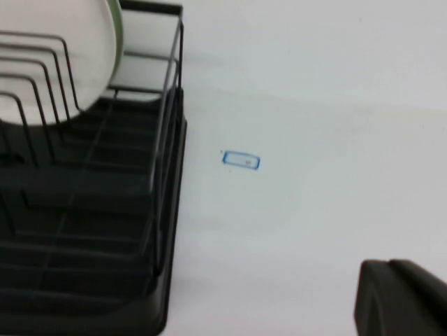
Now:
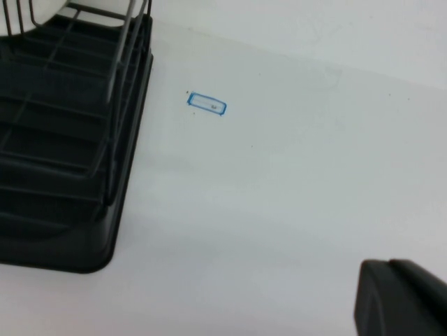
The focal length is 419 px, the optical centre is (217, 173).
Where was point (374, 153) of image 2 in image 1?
[413, 189]
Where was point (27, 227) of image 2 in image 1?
[88, 304]
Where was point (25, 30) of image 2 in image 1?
[71, 116]
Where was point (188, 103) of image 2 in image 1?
[224, 161]
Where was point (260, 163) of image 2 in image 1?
[298, 213]
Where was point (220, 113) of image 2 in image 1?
[254, 168]
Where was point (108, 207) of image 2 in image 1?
[158, 277]
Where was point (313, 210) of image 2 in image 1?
[356, 255]
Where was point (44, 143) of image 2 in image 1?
[97, 220]
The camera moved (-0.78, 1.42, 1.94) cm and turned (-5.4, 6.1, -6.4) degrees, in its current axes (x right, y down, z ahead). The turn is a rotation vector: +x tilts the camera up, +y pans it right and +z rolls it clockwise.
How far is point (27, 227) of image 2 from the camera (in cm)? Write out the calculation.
Same point in image 1: (88, 304)
Lens distortion: small
Corrected for the turn = (88, 304) rotated by (5.4, -6.1, 6.4) degrees = (29, 248)
Disparity in y = 248 - 227 = 21 px
Pixels from centre = 248 - 173 = 75 px
Depth = (focal length · move down - pixels from centre · move ahead) / disparity = (419 · 1.42 - 75 · 1.94) / 21 = (594.98 - 145.5) / 21 = 449.48 / 21 = 21.4 cm
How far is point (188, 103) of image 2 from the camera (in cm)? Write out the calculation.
Same point in image 1: (224, 161)
Lens distortion: small
Corrected for the turn = (224, 161) rotated by (5.4, -6.1, 6.4) degrees = (183, 120)
Disparity in y = 120 - 103 = 17 px
Pixels from centre = 120 - 173 = -53 px
Depth = (focal length · move down - pixels from centre · move ahead) / disparity = (419 · 1.42 - (-53) · 1.94) / 17 = (594.98 - (-102.82)) / 17 = 697.8 / 17 = 41.0 cm
